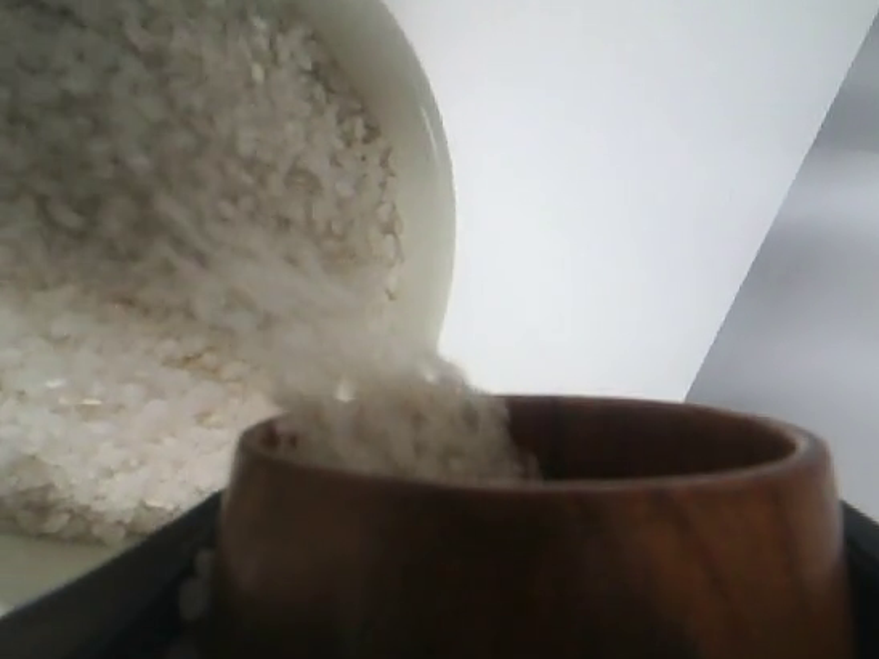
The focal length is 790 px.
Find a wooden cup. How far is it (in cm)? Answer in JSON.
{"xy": [530, 592], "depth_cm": 6.7}
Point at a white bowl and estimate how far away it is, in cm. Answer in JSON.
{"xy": [421, 177], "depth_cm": 17.9}
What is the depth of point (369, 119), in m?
0.166
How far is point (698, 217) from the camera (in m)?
0.445
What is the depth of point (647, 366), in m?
0.447
